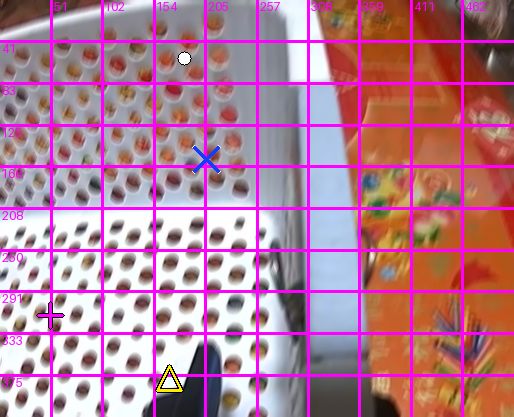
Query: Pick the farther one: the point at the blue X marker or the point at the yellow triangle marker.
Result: point at the blue X marker
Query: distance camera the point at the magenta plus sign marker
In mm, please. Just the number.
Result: 202
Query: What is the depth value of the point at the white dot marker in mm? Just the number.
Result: 175
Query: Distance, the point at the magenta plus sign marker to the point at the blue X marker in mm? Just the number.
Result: 115
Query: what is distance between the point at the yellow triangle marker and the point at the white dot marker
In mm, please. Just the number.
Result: 139
